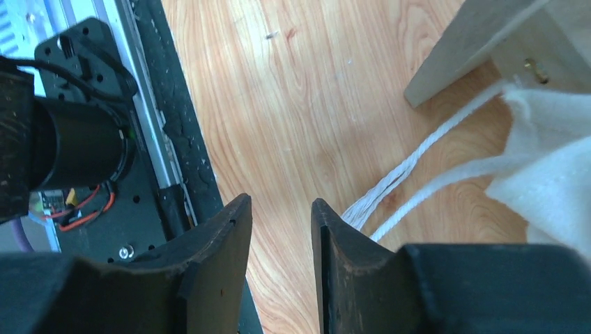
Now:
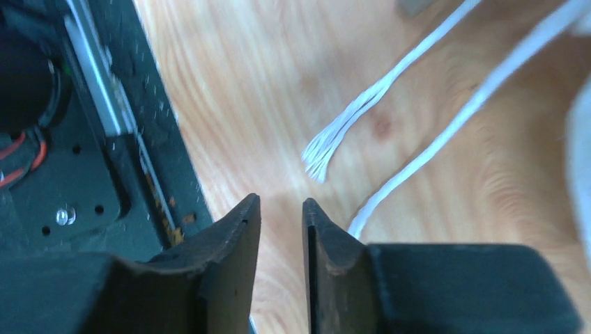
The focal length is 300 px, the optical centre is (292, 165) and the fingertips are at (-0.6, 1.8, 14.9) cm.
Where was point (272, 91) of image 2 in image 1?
[295, 161]
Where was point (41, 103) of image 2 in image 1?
[112, 163]
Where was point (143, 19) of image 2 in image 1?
[192, 93]
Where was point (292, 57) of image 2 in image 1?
[313, 132]
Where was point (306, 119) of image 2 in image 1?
[322, 187]
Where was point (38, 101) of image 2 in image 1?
[110, 162]
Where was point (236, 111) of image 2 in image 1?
[264, 175]
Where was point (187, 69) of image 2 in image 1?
[225, 137]
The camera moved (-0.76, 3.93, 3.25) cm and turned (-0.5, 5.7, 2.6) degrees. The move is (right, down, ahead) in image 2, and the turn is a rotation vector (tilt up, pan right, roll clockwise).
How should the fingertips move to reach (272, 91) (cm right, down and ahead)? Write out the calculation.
Same point in image 1: (295, 161)
Lens distortion: small
Without the rotation = (295, 161) rotated by (0.5, -5.7, -2.6) degrees = (265, 159)
Shift in y = 159 - 91 = 68 px
Pixels from centre = 159 - 165 = -6 px
Depth = (focal length * move down - pixels from centre * move ahead) / shift = (300 * 3.93 - (-6) * 3.25) / 68 = (1179 - (-19.5)) / 68 = 1198.5 / 68 = 17.6 cm
Right of the camera = (x - centre x) * depth / focal length = (272 - 292) * 17.6 / 300 = -1.2 cm
Down from the camera = (y - centre y) * depth / focal length = (91 - 165) * 17.6 / 300 = -4.3 cm
From the fingertips = (right, down, depth) - fingertips = (-1.2, -4.3, 17.6) - (-0.6, 1.8, 14.9) = (-0.6, -6.1, 2.7) cm
Between the fingers? no
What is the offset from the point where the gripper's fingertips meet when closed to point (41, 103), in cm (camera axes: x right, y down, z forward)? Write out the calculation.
Same point in image 1: (112, 163)
Lens distortion: small
Without the rotation = (112, 163) rotated by (0.5, -5.7, -2.6) degrees = (69, 170)
Shift in y = 170 - 103 = 67 px
Pixels from centre = 170 - 165 = 5 px
Depth = (focal length * move down - pixels from centre * move ahead) / shift = (300 * 3.93 - 5 * 3.25) / 67 = (1179 - 16.25) / 67 = 1162.75 / 67 = 17.4 cm
Right of the camera: about -14.8 cm
Down from the camera: about -3.6 cm
From the fingertips = (right, down, depth) - fingertips = (-14.8, -3.6, 17.4) - (-0.6, 1.8, 14.9) = (-14.2, -5.4, 2.5) cm
Between the fingers? no
